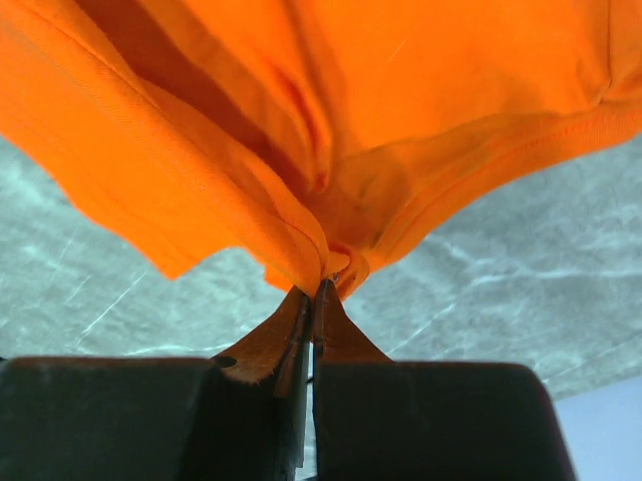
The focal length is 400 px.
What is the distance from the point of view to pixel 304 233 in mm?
151

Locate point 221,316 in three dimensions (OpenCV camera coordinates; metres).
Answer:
(-0.072, 0.052, 0.264)

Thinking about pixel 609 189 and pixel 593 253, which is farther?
pixel 593 253

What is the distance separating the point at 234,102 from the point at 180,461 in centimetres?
15.9

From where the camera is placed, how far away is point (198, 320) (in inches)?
10.55

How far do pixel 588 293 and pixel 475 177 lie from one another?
0.436ft

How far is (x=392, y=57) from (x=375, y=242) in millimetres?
89

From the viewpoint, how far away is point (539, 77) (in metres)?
0.151

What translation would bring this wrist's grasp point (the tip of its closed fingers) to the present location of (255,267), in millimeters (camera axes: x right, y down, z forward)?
(-38, -1, 85)

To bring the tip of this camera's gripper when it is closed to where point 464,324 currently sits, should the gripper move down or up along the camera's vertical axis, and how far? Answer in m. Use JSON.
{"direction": "down", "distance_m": 0.040}

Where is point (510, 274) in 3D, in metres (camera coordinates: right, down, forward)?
(0.109, 0.022, 0.237)

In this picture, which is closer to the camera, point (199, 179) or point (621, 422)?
point (199, 179)

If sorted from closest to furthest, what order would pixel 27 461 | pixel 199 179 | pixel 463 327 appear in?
pixel 27 461
pixel 199 179
pixel 463 327

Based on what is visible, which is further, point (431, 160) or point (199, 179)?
point (431, 160)

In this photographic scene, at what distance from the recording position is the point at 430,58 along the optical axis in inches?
5.98

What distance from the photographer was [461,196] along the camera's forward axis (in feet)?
0.611

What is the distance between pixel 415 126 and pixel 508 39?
0.046 m

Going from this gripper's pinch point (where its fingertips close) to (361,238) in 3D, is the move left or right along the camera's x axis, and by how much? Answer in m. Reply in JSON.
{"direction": "right", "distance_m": 0.022}

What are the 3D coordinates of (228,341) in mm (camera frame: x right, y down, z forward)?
(-72, 74, 283)

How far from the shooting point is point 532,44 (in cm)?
14.5

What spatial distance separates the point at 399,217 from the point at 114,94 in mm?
132

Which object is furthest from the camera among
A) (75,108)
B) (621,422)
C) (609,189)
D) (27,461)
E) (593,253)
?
(621,422)

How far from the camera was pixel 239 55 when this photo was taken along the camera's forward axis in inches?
6.06

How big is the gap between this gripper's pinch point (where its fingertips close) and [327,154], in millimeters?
62

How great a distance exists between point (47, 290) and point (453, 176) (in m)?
0.255

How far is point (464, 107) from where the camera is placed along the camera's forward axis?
0.162 metres

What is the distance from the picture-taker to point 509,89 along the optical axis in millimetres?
156
